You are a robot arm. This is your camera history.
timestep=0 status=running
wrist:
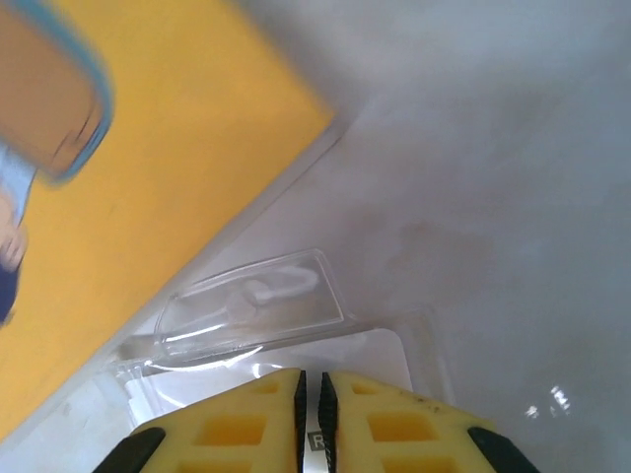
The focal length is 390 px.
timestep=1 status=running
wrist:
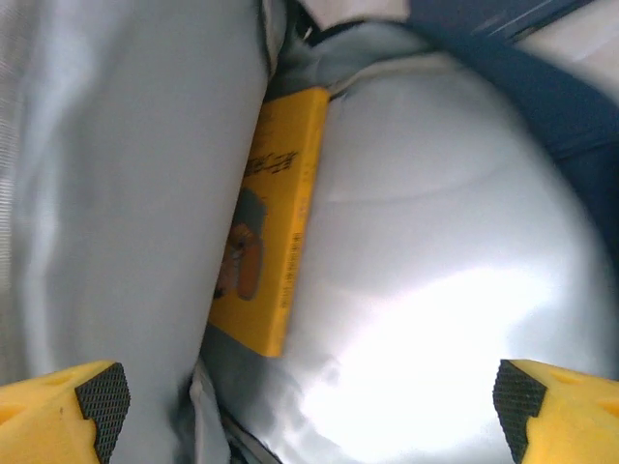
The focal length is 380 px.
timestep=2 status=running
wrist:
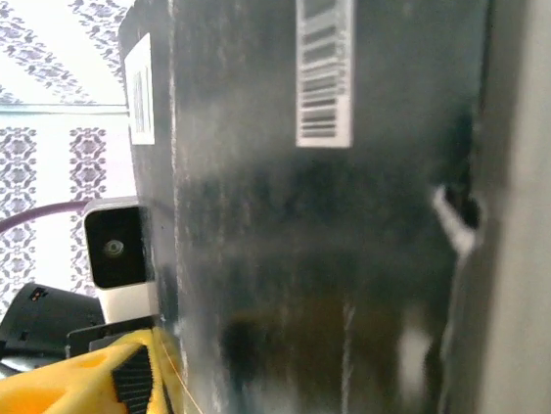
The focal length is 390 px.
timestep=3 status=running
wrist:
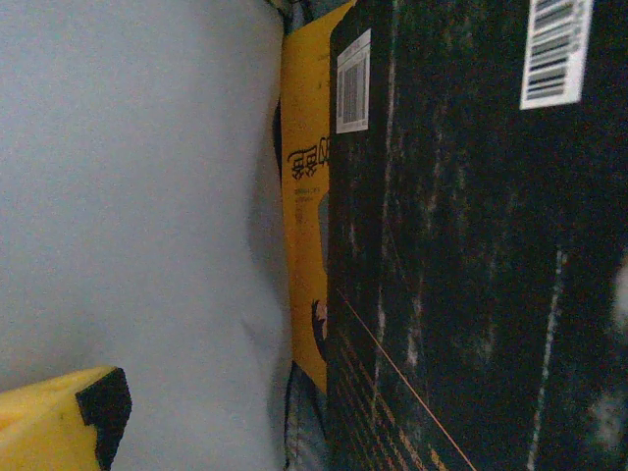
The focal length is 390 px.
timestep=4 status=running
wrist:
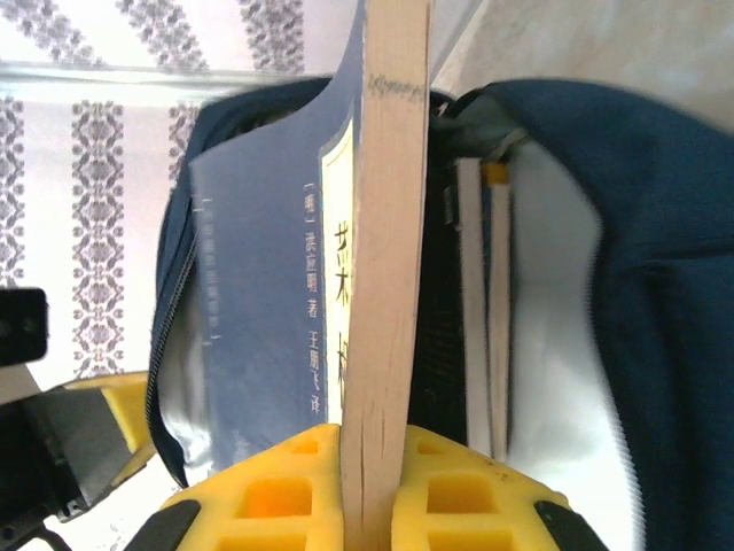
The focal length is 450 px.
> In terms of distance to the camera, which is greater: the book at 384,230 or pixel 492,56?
Pixel 492,56.
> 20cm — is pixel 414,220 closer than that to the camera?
Yes.
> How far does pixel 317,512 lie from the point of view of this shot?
Around 6.2cm.
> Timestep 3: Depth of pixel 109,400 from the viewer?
Around 8.7cm.
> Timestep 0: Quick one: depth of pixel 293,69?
Around 8.8cm.
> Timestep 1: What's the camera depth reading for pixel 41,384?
Around 7.8cm.
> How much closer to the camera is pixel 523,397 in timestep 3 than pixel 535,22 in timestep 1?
15.7cm.
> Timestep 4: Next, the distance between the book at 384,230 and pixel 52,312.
Around 73.7cm.
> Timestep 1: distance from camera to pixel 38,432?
Around 6.6cm.
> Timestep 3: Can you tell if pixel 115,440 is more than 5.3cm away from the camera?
Yes.
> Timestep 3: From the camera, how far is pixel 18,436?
Around 6.3cm.
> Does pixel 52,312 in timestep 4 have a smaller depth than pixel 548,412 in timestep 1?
No.
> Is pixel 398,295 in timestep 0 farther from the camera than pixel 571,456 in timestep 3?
Yes.
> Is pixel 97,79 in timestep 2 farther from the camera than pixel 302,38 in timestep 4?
Yes.
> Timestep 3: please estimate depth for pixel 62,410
Around 7.2cm.
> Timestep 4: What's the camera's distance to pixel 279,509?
Around 7.1cm.
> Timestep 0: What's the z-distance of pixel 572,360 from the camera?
Around 7.9cm.
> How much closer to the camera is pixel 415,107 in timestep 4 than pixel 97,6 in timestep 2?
41.1cm.
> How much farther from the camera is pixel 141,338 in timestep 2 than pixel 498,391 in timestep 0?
9.2cm.
